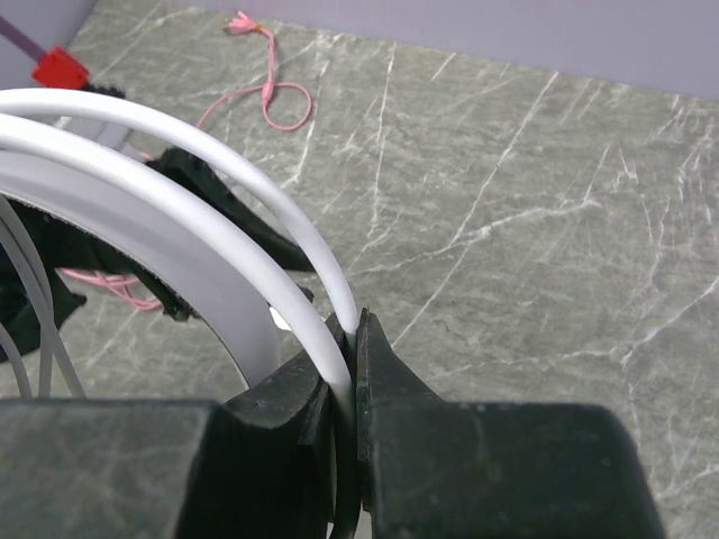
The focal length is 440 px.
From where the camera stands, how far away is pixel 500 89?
2.059ft

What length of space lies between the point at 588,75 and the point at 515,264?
12.15 inches

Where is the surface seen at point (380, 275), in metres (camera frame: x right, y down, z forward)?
(0.016, 0.011, 0.555)

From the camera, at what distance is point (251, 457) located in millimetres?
43

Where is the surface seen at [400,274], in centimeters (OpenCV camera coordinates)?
(4.1, 0.9, 55.3)

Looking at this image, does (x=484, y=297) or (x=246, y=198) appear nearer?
(x=484, y=297)

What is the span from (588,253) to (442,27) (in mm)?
376

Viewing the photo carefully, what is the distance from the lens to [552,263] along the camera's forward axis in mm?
539

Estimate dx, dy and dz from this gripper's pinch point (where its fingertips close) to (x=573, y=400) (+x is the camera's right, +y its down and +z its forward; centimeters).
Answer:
(23.4, 13.0, 33.8)

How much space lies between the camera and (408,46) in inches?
26.29

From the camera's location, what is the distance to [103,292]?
0.58 m

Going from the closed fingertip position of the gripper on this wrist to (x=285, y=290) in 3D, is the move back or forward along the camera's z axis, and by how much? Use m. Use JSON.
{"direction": "back", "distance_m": 0.055}

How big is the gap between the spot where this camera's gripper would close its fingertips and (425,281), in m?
0.41

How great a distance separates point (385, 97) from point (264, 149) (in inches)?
7.55

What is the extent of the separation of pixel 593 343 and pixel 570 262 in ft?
0.33

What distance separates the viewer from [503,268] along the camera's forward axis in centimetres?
54.3

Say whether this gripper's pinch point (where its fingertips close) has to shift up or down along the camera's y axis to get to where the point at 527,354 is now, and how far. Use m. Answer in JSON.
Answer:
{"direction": "down", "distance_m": 0.082}

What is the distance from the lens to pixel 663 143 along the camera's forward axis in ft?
1.90

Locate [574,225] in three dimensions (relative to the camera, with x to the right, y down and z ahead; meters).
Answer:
(0.260, -0.053, 0.552)

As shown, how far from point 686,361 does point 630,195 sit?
0.21 metres

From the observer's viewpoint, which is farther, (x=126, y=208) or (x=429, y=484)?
(x=126, y=208)

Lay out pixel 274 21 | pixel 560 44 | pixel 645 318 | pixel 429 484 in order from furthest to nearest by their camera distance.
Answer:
pixel 274 21
pixel 560 44
pixel 645 318
pixel 429 484

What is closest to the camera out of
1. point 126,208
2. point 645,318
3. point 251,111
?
point 126,208

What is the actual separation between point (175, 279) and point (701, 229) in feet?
2.05

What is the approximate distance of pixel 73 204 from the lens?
0.10 m

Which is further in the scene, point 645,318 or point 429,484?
point 645,318

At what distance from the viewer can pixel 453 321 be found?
1.733 ft
